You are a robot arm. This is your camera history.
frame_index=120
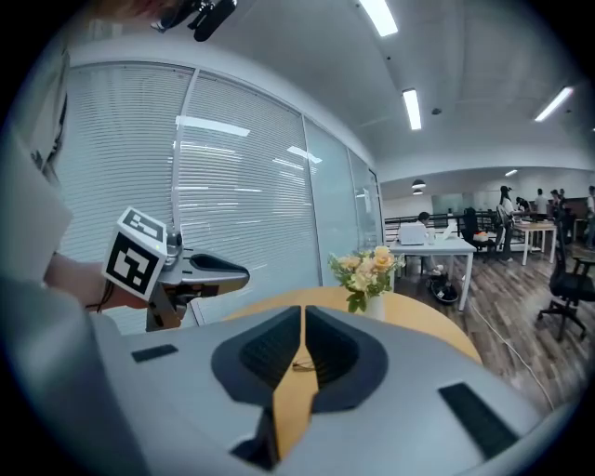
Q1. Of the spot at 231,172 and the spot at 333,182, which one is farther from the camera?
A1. The spot at 333,182

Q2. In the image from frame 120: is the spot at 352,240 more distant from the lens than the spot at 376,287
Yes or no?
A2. Yes

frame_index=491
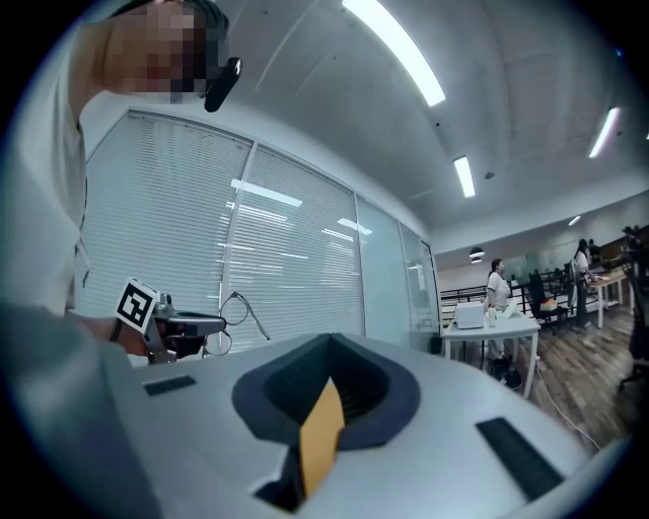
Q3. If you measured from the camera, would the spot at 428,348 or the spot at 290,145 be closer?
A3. The spot at 290,145

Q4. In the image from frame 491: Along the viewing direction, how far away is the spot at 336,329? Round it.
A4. 108 cm

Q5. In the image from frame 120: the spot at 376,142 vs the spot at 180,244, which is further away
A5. The spot at 376,142

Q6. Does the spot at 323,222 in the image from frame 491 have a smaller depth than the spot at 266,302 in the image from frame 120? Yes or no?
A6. No

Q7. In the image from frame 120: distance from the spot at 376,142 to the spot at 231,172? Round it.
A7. 441 cm

